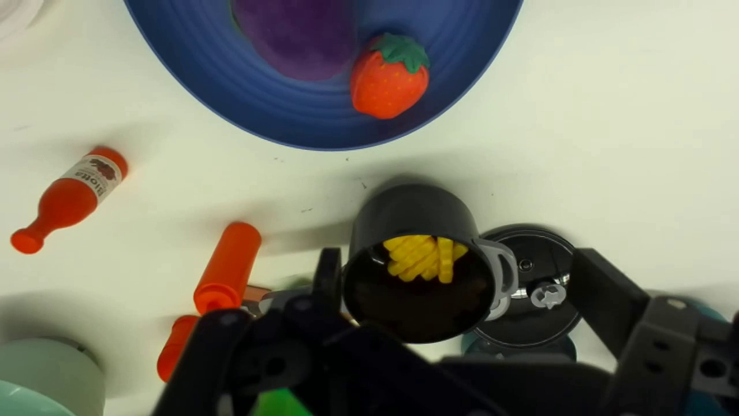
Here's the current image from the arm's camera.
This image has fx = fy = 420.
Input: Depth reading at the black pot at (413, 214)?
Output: 30.8 cm.
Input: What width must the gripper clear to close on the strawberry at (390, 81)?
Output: 4.7 cm.
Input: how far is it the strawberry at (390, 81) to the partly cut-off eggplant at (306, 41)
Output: 7.5 cm.
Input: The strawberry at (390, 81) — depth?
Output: 26.8 cm.
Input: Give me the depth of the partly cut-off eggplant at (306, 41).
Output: 29.9 cm.
